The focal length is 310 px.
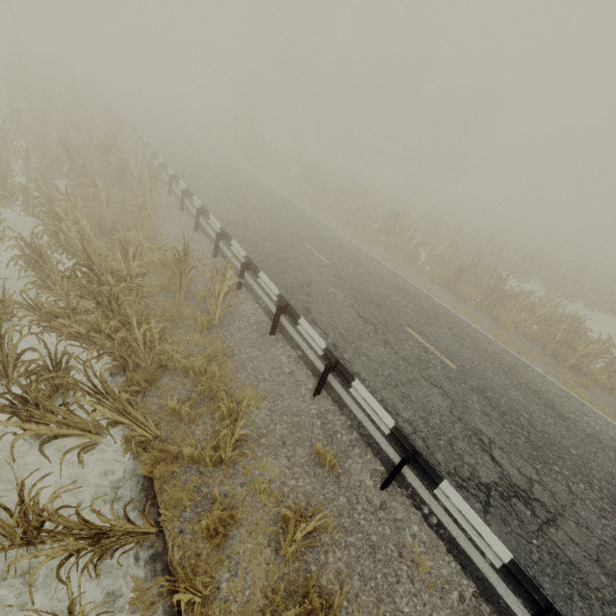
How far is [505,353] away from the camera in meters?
9.97

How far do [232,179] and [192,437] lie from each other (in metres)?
17.3

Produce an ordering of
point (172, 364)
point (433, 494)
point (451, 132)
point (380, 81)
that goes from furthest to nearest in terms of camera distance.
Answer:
point (451, 132) > point (380, 81) > point (172, 364) > point (433, 494)

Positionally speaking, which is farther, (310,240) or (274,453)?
(310,240)

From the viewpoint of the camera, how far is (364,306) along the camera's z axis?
31.6 ft

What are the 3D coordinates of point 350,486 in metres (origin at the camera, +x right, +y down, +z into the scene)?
(0.68, 2.84, 4.89)

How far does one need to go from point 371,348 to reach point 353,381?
91.2 inches

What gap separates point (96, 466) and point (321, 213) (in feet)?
56.6

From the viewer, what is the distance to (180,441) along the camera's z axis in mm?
4738

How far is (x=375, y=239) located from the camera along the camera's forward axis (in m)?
16.8

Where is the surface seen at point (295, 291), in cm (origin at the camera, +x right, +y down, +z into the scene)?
(-39, -51, 929)

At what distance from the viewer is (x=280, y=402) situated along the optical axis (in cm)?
589

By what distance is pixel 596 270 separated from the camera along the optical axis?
3091 centimetres

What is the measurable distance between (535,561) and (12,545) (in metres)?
6.48

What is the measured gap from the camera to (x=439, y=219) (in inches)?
907

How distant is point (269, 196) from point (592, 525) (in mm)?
17633

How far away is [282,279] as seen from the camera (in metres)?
9.69

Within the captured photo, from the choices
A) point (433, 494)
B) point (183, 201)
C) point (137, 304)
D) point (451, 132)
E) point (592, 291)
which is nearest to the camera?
point (433, 494)

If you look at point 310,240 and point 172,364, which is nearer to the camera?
point 172,364

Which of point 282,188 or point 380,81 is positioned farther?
point 380,81

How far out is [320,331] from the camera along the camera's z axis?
7.92 metres
